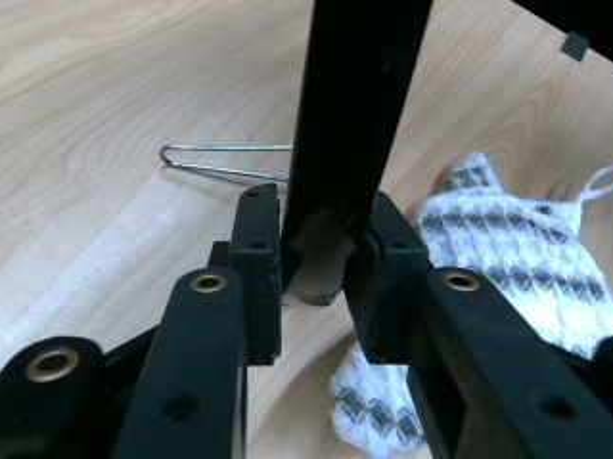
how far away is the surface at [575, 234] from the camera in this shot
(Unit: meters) ~0.232 meters.
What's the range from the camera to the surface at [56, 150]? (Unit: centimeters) ~19.0 centimeters.
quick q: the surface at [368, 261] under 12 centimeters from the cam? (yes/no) Yes.
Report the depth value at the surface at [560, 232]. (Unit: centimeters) ~21.3 centimeters.
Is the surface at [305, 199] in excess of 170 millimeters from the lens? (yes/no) No.
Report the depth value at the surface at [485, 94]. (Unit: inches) ~12.5 inches.
